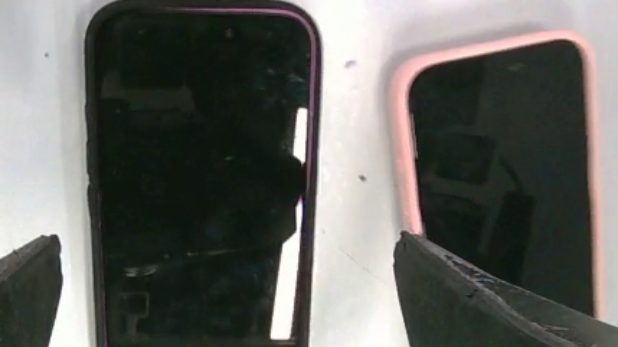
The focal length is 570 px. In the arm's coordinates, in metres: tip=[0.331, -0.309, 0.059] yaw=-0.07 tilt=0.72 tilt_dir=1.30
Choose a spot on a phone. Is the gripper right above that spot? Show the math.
Phone: pixel (203, 87)
Where the gripper would land: (206, 214)
Error right in the picture: about 0.000 m
Error up in the picture: about 0.041 m
Picture right, in the arm's axes = (cos(yaw), sin(yaw)) = (cos(-0.07), sin(-0.07)) = (0.998, -0.070)
Picture up, in the arm's axes = (-sin(yaw), cos(yaw)) = (0.070, 0.998)
Move = error right * picture right + error up * picture up = 0.000 * (0.998, -0.070) + 0.041 * (0.070, 0.998) = (0.003, 0.041) m
Target = tip + move = (0.331, -0.309) + (0.003, 0.041) = (0.334, -0.268) m
Length of the move = sqrt(0.003^2 + 0.041^2) = 0.041 m
Lined up (within 0.02 m)? 0.041 >= 0.02, so no
